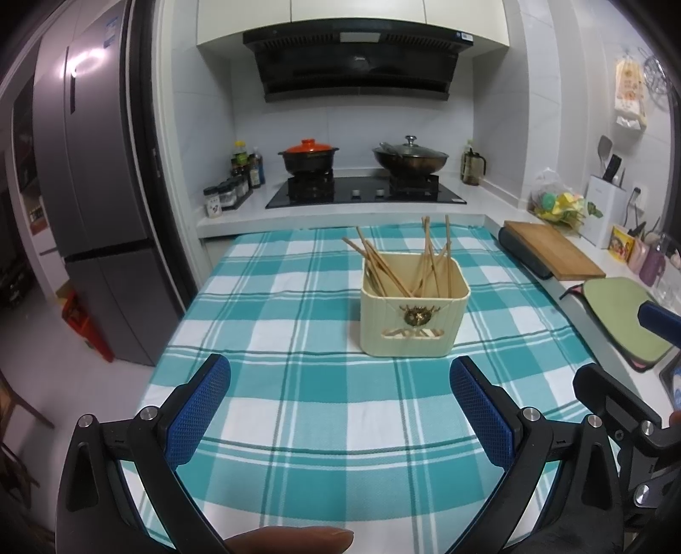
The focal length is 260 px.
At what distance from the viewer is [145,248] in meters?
0.80

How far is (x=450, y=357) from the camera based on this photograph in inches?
15.70

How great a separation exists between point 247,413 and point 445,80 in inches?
54.54

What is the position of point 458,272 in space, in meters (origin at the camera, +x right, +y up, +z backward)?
(0.195, 0.015, -0.395)

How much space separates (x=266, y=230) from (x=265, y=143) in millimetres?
648

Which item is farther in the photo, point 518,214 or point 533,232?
point 518,214

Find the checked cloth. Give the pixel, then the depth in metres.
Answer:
[273, 298], 0.552 metres

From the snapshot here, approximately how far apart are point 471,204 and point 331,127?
76.2 cm

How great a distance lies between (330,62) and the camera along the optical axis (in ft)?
2.70

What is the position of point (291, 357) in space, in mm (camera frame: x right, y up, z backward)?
(-78, -125, -422)

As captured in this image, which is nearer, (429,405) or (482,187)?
(429,405)

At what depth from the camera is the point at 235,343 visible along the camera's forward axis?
44.6 cm

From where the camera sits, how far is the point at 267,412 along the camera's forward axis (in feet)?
1.09

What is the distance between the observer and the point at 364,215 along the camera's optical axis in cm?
81.5

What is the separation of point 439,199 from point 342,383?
0.80 m

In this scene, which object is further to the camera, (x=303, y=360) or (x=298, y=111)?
(x=298, y=111)

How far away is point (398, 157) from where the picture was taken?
0.88m

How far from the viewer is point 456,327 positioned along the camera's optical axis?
366mm
